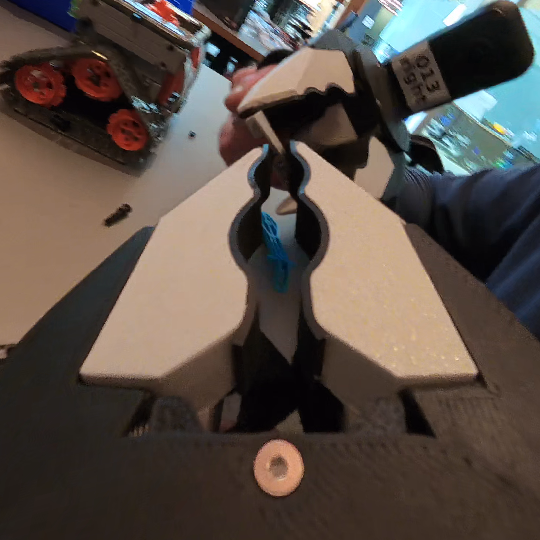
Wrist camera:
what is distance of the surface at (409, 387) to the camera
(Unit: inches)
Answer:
about 2.6 inches
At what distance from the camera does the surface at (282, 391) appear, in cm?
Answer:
about 25.8 centimetres
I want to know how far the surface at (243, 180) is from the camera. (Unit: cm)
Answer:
about 10.9 centimetres
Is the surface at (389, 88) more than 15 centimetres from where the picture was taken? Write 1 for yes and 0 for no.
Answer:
1
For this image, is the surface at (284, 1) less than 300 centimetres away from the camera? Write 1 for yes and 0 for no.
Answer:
1
